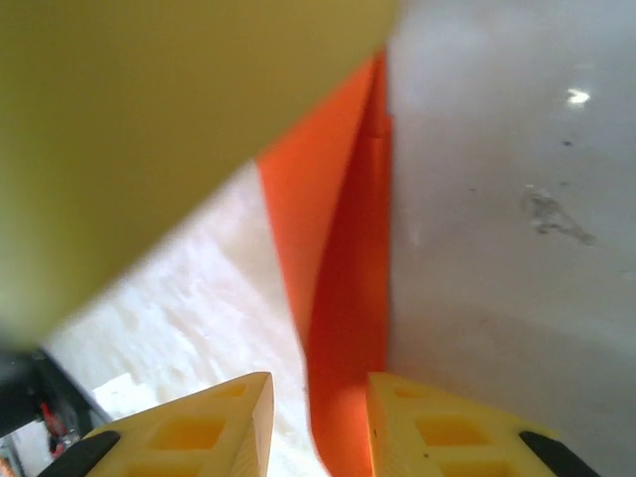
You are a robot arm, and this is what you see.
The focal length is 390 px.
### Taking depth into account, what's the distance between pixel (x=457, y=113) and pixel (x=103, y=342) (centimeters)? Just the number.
23.3

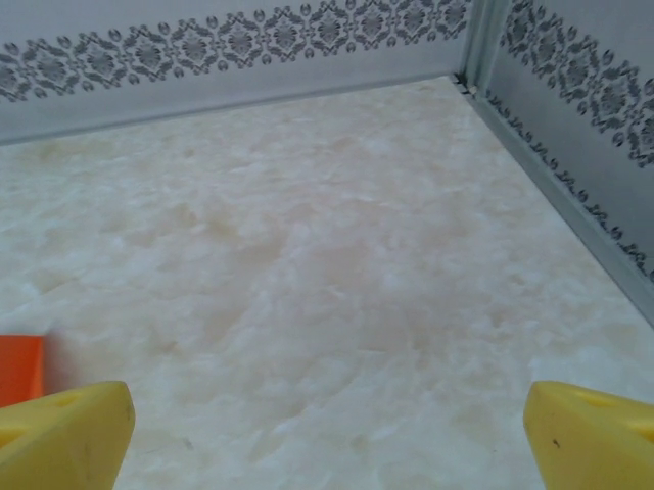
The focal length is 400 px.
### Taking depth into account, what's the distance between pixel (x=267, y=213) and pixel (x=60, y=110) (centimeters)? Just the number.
35.6

